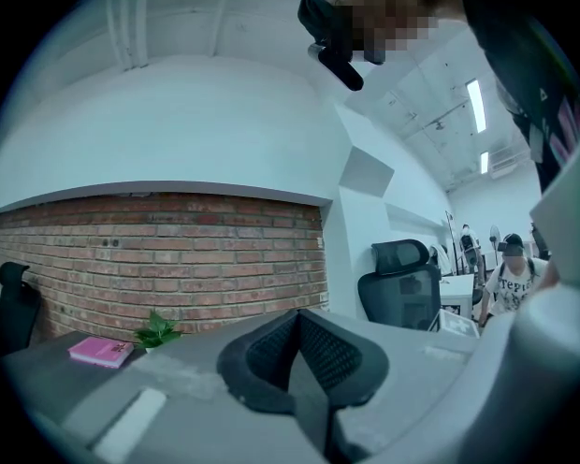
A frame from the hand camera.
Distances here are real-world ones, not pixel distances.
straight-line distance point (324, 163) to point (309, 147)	12.8 cm
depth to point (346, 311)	58.3 cm
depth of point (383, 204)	80.9 cm
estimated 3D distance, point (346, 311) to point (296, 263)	34.4 cm
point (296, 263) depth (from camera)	69.2 cm
